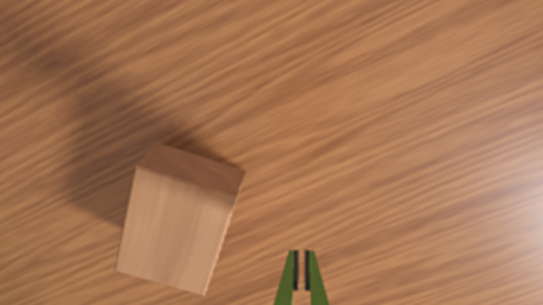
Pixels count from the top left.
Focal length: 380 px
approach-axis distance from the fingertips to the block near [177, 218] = 1.2cm.
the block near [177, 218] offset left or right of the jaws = Left: 5.2cm.
